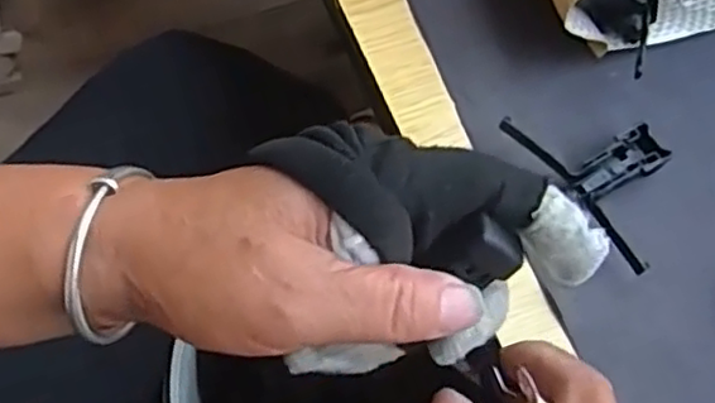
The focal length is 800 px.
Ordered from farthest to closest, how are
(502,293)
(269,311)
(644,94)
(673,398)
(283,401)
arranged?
(283,401)
(644,94)
(673,398)
(502,293)
(269,311)

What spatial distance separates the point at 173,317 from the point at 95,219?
0.134 ft

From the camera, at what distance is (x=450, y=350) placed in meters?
0.246

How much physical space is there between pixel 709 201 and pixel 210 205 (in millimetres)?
228

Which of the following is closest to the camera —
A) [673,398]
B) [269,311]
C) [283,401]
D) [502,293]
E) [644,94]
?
[269,311]

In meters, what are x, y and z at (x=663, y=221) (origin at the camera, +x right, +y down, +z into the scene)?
(0.131, 0.009, 0.336)

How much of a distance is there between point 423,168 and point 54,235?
114 millimetres

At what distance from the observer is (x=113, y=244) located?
239 millimetres

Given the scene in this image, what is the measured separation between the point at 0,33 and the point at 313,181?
0.753 metres

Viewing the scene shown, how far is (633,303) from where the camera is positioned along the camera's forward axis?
32.0 cm

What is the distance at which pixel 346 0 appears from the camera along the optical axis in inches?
15.03

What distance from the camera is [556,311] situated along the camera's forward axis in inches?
12.39

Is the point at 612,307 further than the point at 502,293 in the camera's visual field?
Yes

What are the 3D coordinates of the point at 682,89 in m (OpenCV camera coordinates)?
(0.151, -0.052, 0.365)

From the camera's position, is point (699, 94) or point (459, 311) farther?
point (699, 94)

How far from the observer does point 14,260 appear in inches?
9.92

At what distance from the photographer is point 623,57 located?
1.210ft

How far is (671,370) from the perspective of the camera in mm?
312

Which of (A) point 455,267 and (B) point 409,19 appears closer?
(A) point 455,267

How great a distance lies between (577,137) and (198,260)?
0.196 meters

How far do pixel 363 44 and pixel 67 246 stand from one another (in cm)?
17.8

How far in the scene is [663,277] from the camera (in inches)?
12.86

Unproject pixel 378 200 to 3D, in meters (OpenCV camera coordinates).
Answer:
(0.006, 0.000, 0.222)
